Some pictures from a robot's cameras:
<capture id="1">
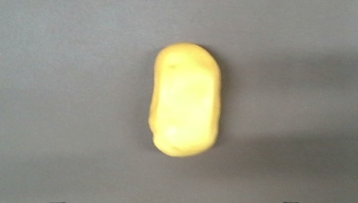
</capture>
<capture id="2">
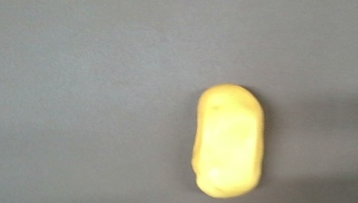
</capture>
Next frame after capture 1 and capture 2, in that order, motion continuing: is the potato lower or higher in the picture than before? lower
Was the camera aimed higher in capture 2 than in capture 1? yes
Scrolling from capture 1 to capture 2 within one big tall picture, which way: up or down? up
